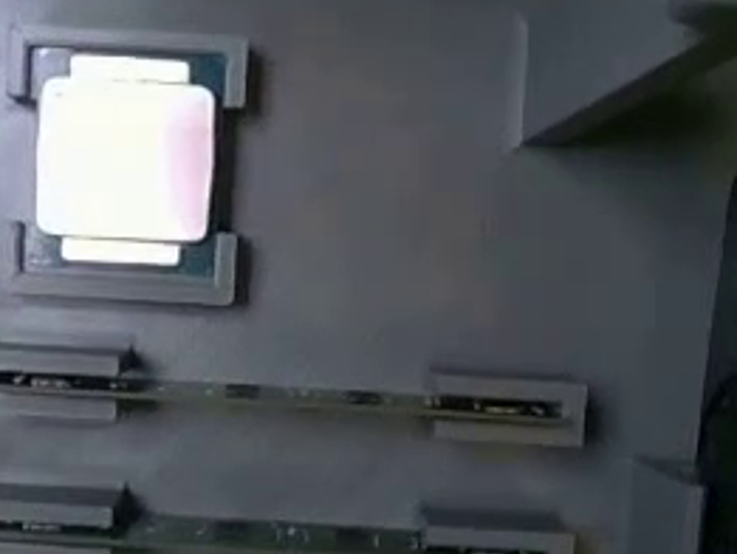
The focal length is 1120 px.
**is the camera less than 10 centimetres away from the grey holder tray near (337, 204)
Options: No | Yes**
No

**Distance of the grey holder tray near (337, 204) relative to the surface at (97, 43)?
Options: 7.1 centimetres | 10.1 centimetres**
7.1 centimetres

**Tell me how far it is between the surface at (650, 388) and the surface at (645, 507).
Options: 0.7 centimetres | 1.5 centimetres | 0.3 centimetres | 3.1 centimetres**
3.1 centimetres

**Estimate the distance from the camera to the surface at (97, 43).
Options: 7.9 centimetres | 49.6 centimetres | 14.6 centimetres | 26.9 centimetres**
26.9 centimetres

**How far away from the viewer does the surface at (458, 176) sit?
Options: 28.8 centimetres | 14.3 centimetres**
28.8 centimetres

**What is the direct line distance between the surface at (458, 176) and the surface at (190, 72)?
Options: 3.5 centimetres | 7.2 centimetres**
7.2 centimetres

